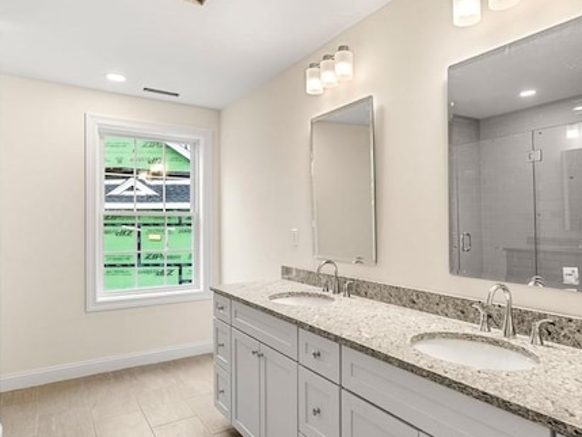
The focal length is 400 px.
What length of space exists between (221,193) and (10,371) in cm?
225

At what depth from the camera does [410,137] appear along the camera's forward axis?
1.95 m

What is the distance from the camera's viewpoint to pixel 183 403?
2.91m

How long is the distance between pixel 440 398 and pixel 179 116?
3.58 metres

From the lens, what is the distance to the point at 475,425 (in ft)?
3.29

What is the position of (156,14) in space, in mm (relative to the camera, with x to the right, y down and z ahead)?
(-738, -1133, 2296)

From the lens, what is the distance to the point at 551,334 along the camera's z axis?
133 centimetres

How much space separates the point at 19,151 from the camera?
3.31m

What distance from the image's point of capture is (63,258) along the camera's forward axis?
3.47 meters

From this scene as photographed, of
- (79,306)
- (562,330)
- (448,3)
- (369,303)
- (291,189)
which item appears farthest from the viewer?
(79,306)

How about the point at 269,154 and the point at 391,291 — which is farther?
the point at 269,154

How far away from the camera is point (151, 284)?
3.91 metres

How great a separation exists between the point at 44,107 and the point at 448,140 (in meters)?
3.19

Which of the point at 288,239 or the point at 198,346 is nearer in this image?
the point at 288,239

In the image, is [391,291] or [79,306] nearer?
[391,291]

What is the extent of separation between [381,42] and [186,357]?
10.7ft

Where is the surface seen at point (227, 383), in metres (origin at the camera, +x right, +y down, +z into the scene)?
(-0.38, 1.00, 2.44)

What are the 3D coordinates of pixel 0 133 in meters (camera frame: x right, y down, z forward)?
(-2.21, -0.65, 3.23)

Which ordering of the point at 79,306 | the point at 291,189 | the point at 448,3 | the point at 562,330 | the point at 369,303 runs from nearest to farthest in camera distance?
the point at 562,330 → the point at 448,3 → the point at 369,303 → the point at 291,189 → the point at 79,306

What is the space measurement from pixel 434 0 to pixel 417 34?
0.52 ft

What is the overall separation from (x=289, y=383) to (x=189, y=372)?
6.58ft

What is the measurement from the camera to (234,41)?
2601 mm

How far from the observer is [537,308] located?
1.42 m
